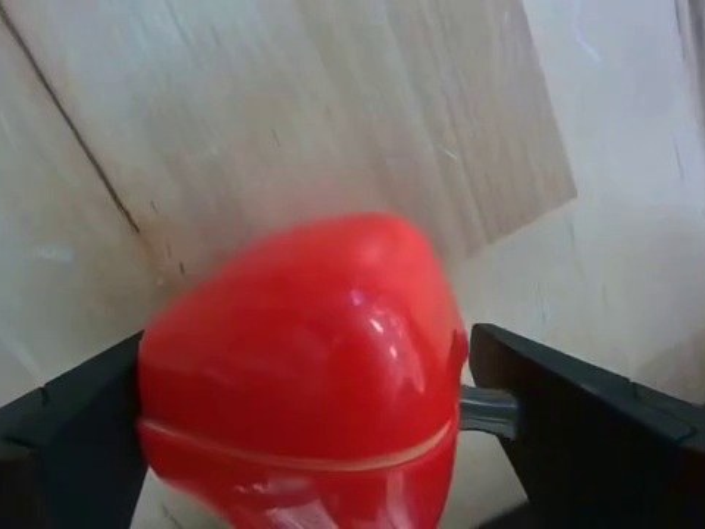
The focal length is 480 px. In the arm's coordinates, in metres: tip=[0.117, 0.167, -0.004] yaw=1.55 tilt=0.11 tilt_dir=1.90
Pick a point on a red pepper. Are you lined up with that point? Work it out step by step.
Red pepper: at (300, 368)
Spot straight below the gripper: (337, 344)
Error right in the picture ≈ -0.012 m
Error up in the picture ≈ 0.014 m (measured in the arm's xy plane; from this camera angle, the point appears below the landing spot)
Picture right, in the arm's axes = (cos(yaw), sin(yaw)) = (cos(1.55), sin(1.55)) = (0.021, 1.000)
Picture up, in the arm's axes = (-sin(yaw), cos(yaw)) = (-1.000, 0.021)
Move = error right · picture right + error up · picture up = -0.012 · (0.021, 1.000) + 0.014 · (-1.000, 0.021) = (-0.014, -0.012) m
New position = tip + move = (0.117, 0.167) + (-0.014, -0.012) = (0.103, 0.155) m
Length of the move = √((-0.014)² + (-0.012)²) = 0.018 m
Lined up (within 0.02 m)? 0.018 < 0.02, so yes
